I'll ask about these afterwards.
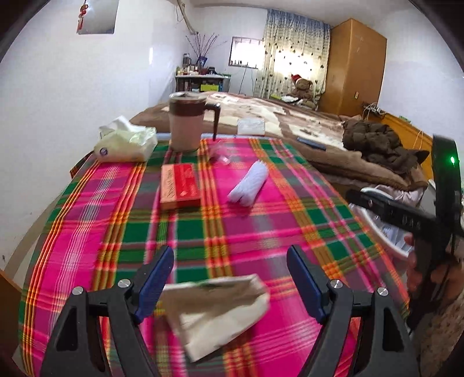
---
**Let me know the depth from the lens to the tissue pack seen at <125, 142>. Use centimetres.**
31.5 centimetres

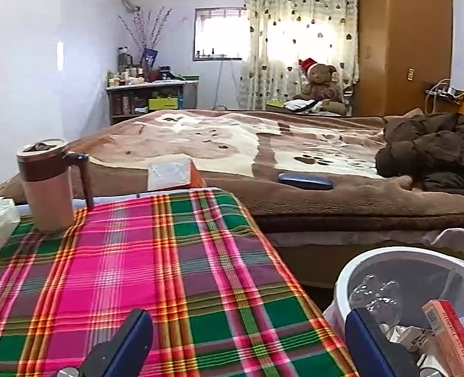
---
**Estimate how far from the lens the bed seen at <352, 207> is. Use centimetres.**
65.6 centimetres

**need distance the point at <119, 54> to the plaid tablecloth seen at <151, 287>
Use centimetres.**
274.5 centimetres

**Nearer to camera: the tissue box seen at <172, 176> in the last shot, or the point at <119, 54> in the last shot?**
the tissue box seen at <172, 176> in the last shot

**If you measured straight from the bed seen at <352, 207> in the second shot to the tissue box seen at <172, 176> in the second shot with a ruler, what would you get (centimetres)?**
39.4 centimetres

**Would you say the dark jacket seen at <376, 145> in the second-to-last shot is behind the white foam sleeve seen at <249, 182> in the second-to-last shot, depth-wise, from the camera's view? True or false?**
true

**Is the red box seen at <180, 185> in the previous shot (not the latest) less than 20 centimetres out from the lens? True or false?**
false

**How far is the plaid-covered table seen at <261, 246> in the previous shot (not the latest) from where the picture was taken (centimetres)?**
22.1 centimetres

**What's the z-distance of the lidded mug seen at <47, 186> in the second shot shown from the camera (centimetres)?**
39.2 centimetres

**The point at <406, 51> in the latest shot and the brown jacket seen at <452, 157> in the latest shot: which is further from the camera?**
the point at <406, 51> in the latest shot

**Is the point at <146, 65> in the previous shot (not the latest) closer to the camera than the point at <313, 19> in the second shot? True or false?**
true

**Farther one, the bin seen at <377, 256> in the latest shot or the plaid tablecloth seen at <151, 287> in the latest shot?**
the bin

